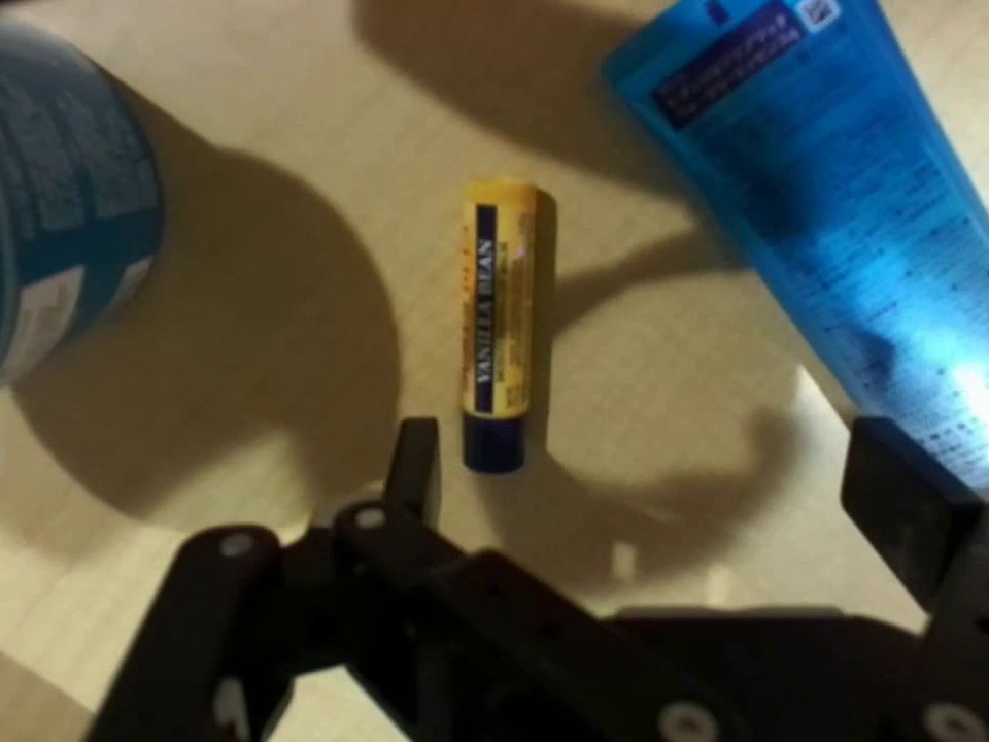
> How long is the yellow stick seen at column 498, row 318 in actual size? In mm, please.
67
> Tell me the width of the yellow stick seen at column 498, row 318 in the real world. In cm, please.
1.5
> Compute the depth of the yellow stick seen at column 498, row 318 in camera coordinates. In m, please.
0.165
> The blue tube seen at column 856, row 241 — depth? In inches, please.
6.1
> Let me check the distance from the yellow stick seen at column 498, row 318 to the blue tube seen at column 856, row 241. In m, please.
0.076
